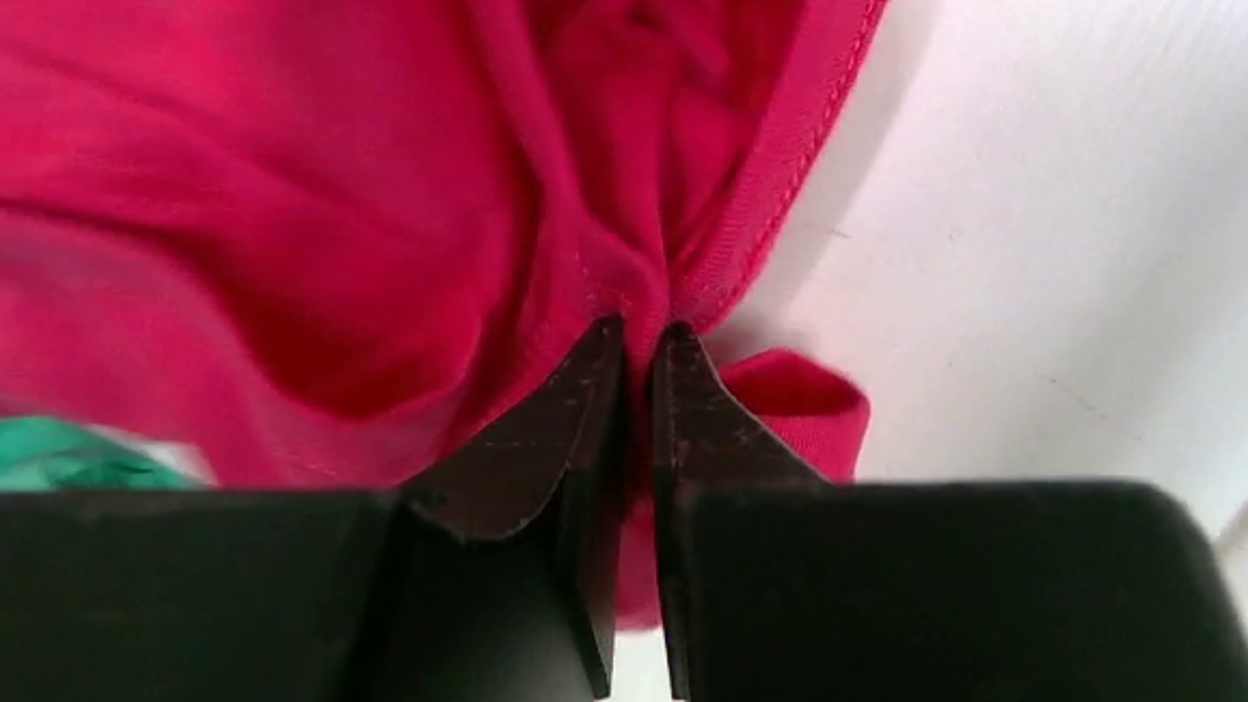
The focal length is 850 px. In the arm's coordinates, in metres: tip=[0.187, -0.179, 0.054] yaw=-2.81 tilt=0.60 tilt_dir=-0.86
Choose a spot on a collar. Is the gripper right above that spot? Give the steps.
Collar: at (689, 104)
Spot straight below the gripper: (658, 310)
Gap right in the image ≈ 0.002 m
Gap up in the image ≈ 0.036 m
Image right, in the arm's axes = (cos(yaw), sin(yaw)) = (cos(-2.81), sin(-2.81)) = (-0.946, -0.326)
Image up, in the arm's axes = (-sin(yaw), cos(yaw)) = (0.326, -0.946)
Move = gap right × image right + gap up × image up = 0.002 × (-0.946, -0.326) + 0.036 × (0.326, -0.946) = (0.010, -0.035) m
New position = tip + move = (0.187, -0.179) + (0.010, -0.035) = (0.197, -0.214) m
Length of the move = √(0.010² + (-0.035)²) = 0.036 m
Lined up (within 0.02 m)? 0.036 ≥ 0.02, so no
